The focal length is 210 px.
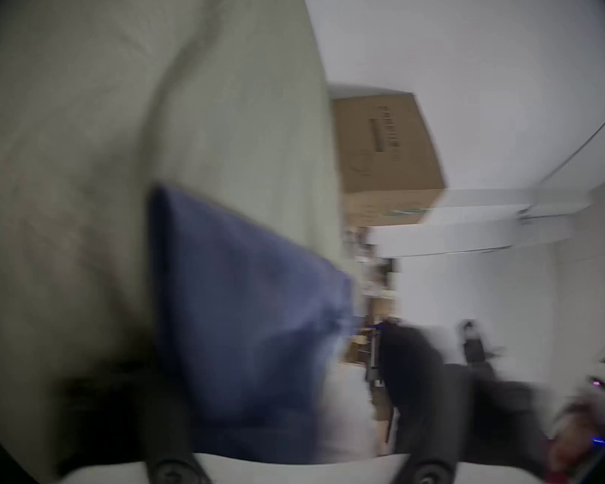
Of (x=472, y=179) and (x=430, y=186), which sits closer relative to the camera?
(x=430, y=186)

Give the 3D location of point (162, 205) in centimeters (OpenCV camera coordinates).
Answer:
(-5.4, -1.3, 7.0)

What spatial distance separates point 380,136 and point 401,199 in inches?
12.49

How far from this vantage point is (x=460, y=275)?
2.86 meters

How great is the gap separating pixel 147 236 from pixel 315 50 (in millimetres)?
861

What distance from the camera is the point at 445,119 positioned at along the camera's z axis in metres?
1.02

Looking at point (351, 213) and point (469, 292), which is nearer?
point (351, 213)

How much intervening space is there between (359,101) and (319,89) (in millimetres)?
553

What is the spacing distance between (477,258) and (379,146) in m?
3.36

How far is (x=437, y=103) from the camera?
0.90m

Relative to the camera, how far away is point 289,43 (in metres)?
0.24

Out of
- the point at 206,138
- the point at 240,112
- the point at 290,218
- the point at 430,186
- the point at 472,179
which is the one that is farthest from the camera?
the point at 472,179

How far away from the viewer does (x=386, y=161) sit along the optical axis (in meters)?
0.85

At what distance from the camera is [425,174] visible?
0.79 m

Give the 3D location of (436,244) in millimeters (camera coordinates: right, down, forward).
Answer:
(2122, 73, 2945)

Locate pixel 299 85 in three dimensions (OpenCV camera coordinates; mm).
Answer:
(-5, -265, 294)

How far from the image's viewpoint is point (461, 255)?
2.91m

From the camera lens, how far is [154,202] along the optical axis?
0.221ft

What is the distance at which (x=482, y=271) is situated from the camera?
275.0cm

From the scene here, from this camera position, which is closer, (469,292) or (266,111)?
(266,111)

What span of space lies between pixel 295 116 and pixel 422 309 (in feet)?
11.54

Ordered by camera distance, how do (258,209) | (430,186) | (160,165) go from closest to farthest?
1. (160,165)
2. (258,209)
3. (430,186)
